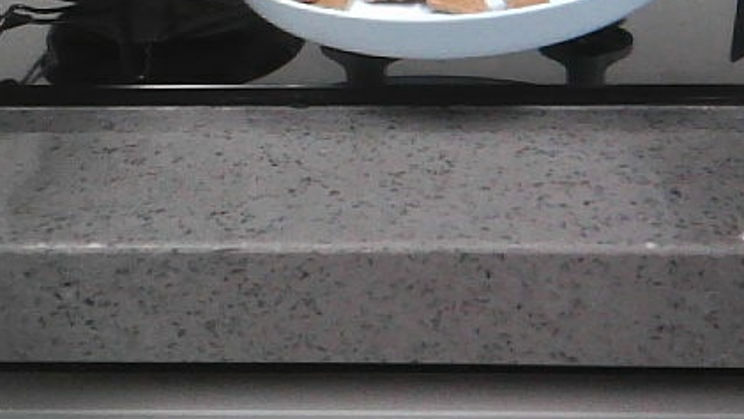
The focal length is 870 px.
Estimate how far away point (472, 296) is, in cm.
23.8
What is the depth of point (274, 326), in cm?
24.3
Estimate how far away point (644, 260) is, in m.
0.232
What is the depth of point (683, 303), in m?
0.238
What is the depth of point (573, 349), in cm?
24.5
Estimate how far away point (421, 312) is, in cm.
24.0
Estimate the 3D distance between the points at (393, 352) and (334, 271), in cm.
3.1
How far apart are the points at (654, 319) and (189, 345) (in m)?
0.131
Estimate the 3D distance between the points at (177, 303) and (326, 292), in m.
0.042
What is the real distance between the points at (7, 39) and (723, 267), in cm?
81.8
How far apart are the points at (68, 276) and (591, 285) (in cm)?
14.3
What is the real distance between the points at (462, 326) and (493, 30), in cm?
8.4
